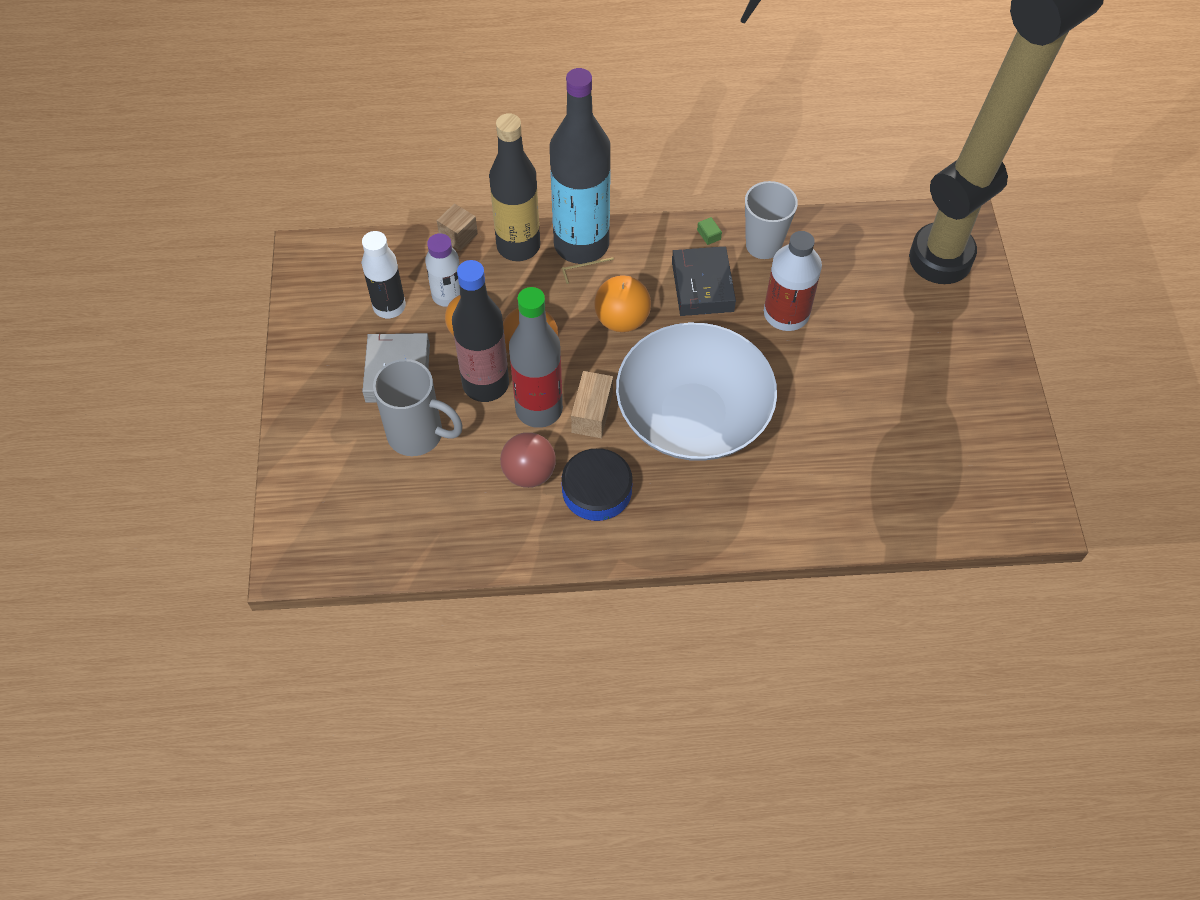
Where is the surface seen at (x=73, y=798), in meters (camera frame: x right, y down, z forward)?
(-0.853, 0.565, 2.111)

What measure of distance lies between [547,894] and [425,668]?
429 mm

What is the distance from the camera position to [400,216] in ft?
8.90

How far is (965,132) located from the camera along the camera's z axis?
9.290ft

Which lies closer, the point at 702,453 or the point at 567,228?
the point at 702,453

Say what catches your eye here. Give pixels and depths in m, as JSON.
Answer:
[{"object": "block", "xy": [592, 404], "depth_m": 1.598}]

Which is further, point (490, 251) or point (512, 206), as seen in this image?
point (490, 251)

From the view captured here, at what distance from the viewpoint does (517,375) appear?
1541mm

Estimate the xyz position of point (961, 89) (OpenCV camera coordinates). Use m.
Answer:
(0.803, -0.801, 2.895)

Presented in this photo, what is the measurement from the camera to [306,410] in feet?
5.38

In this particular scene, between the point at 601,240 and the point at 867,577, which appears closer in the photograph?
the point at 601,240

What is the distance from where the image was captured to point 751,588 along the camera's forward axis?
2.30m

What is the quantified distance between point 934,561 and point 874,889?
0.75 meters

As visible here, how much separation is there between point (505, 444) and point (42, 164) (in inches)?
68.25

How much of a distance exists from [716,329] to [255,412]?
115.9 centimetres

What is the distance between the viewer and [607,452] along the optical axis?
1571mm

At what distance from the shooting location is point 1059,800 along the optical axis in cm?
211.4

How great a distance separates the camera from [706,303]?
5.558 ft
